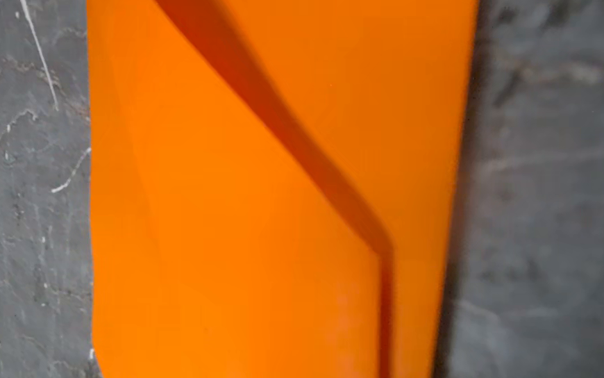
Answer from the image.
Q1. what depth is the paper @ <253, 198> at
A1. ~8.0 cm.

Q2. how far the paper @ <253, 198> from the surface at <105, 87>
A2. ~5.4 cm.

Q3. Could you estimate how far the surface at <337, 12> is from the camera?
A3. ~7.0 cm.

